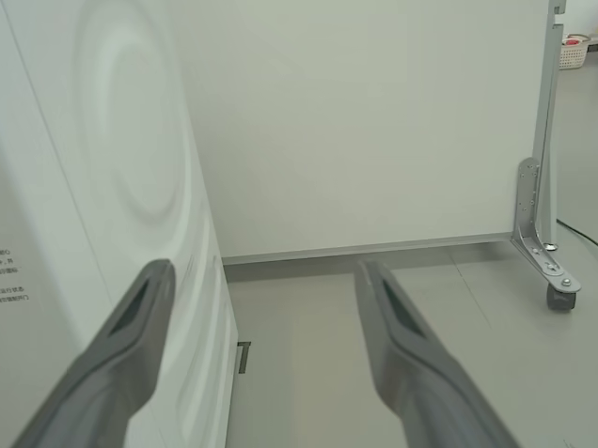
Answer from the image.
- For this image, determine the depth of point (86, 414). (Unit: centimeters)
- 6.4 cm.
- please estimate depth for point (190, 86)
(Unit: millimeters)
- 873 mm.
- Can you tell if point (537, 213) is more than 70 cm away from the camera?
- Yep.
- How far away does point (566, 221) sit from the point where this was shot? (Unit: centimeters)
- 122.6 cm.
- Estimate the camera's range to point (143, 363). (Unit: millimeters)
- 81 mm.
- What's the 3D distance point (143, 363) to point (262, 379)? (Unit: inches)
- 30.0 in.
